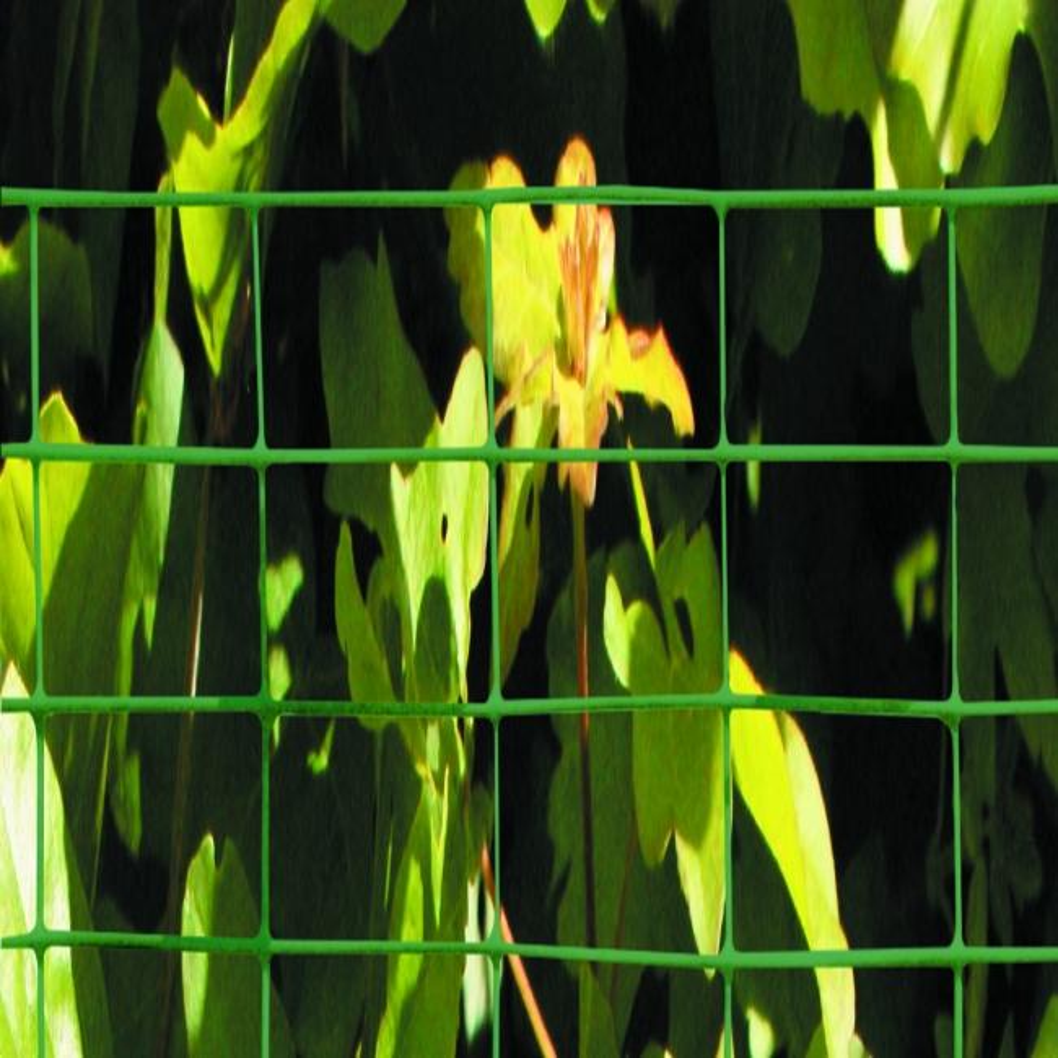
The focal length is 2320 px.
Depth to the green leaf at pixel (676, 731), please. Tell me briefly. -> About 18.9 in.
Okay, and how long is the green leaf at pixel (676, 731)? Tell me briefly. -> 3.4 in end to end.
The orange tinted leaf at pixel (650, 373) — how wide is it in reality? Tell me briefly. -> Maybe 0.5 in.
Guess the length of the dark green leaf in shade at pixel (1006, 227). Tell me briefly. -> It's 2.7 in long.
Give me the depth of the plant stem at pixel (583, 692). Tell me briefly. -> 18.9 in from the camera.
